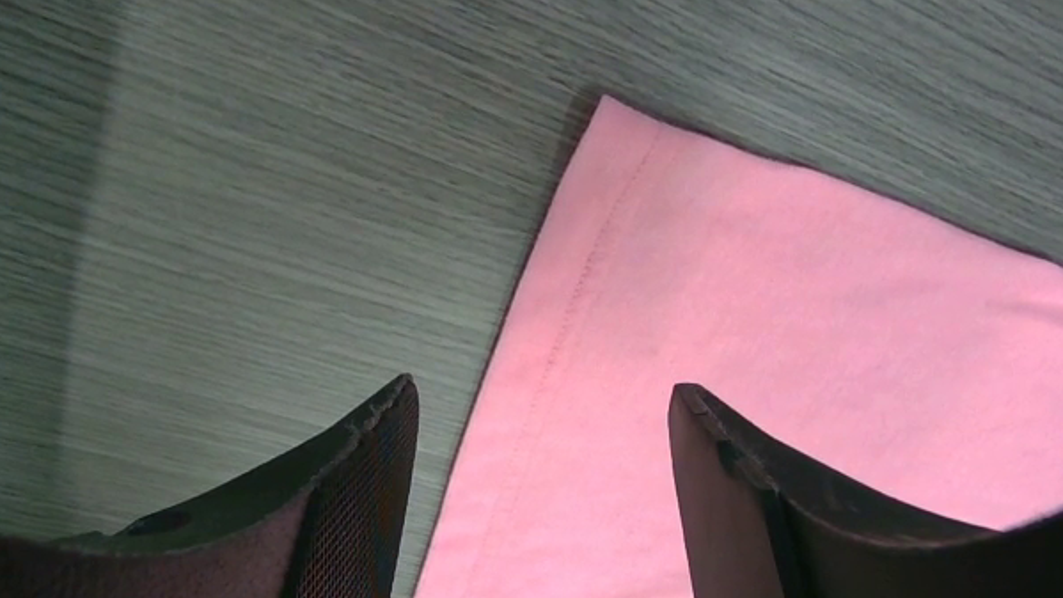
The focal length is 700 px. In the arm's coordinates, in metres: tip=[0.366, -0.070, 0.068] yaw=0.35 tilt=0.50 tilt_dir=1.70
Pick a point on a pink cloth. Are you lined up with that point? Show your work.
Pink cloth: pixel (923, 357)
Spot straight below the gripper: (527, 301)
Offset right in the picture ≈ 0.127 m
Offset up in the picture ≈ -0.024 m
Picture right, in the arm's axes = (cos(yaw), sin(yaw)) = (cos(0.35), sin(0.35)) = (0.939, 0.343)
Picture up, in the arm's axes = (-sin(yaw), cos(yaw)) = (-0.343, 0.939)
Move = offset right × picture right + offset up × picture up = 0.127 × (0.939, 0.343) + (-0.024) × (-0.343, 0.939) = (0.127, 0.021) m
Target = tip + move = (0.366, -0.070) + (0.127, 0.021) = (0.493, -0.049) m
Length of the move = √(0.127² + 0.021²) = 0.129 m
Lined up (within 0.02 m)? 0.129 ≥ 0.02, so no
